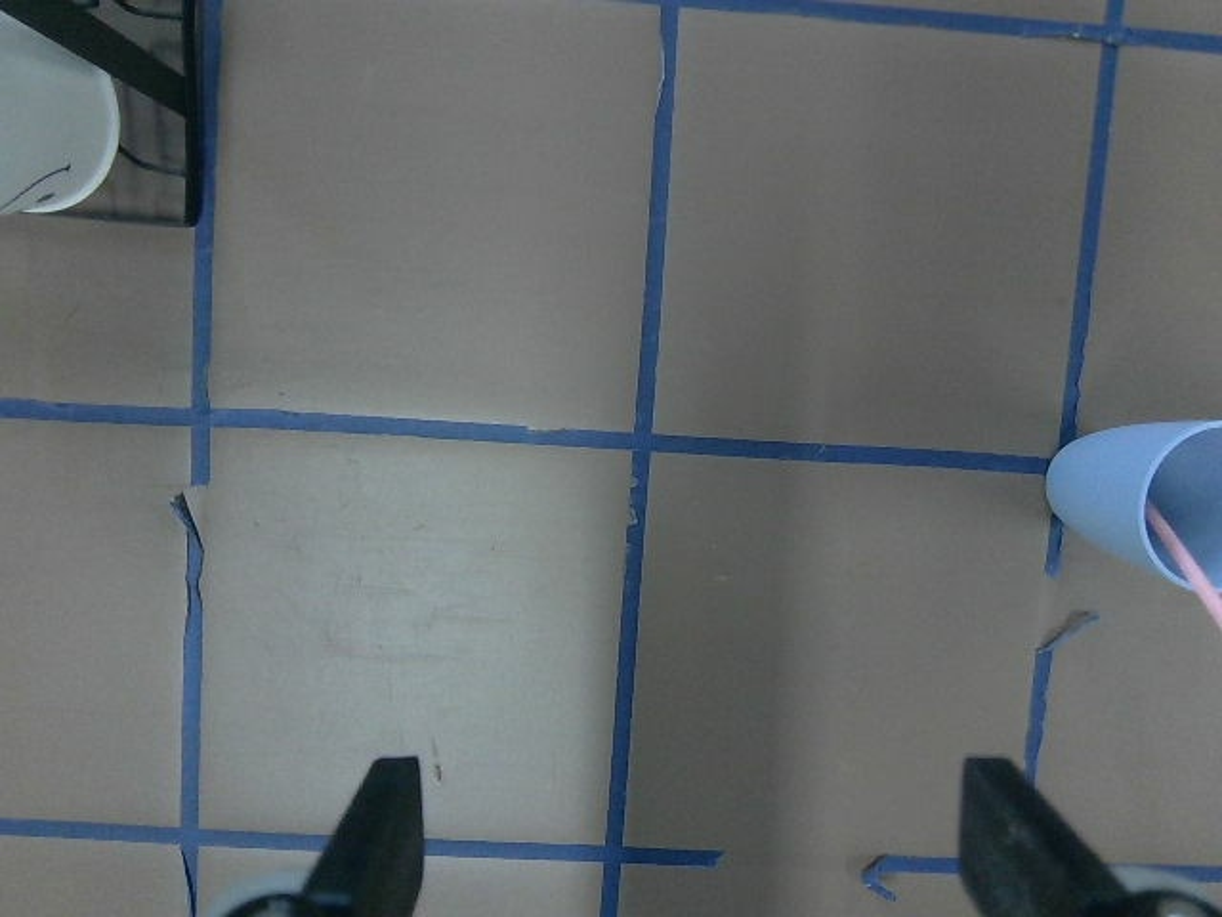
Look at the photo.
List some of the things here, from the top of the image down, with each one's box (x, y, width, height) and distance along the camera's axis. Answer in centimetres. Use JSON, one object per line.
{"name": "black wire dish rack", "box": [0, 0, 202, 227], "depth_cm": 45.3}
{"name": "white cup", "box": [0, 13, 120, 201], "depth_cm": 36.0}
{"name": "light blue plastic cup", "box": [1046, 420, 176, 168], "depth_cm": 43.7}

